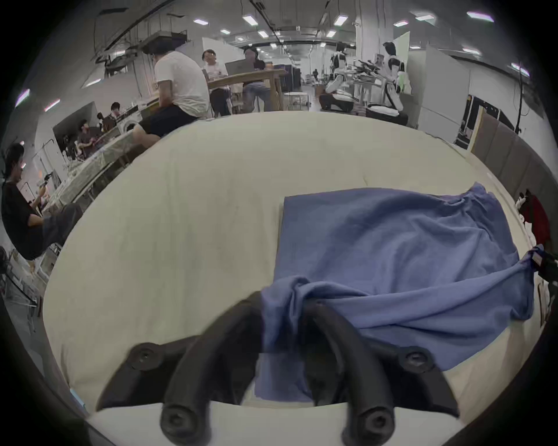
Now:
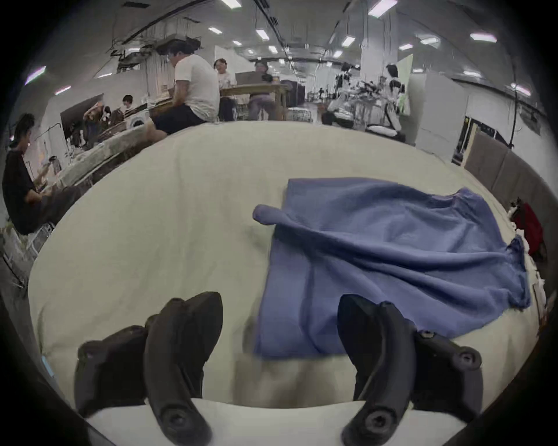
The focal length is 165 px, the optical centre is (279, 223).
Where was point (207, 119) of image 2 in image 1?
[199, 115]
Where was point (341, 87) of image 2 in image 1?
[338, 68]
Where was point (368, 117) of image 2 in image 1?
[367, 97]
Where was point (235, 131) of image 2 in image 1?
[227, 131]
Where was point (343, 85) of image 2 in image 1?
[339, 65]
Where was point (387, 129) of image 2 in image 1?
[389, 109]
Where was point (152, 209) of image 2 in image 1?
[146, 240]
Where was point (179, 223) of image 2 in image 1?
[173, 258]
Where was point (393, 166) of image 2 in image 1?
[398, 161]
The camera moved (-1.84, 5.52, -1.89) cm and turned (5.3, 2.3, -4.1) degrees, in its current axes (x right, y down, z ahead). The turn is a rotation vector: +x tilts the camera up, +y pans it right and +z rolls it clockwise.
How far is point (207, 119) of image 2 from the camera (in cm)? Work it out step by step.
In image 1: (199, 115)
Lens distortion: too large to triangulate
Depth ≈ 109.8 cm
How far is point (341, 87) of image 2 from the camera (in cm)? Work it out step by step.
In image 1: (338, 68)
Lens distortion: too large to triangulate
Depth ≈ 235.9 cm
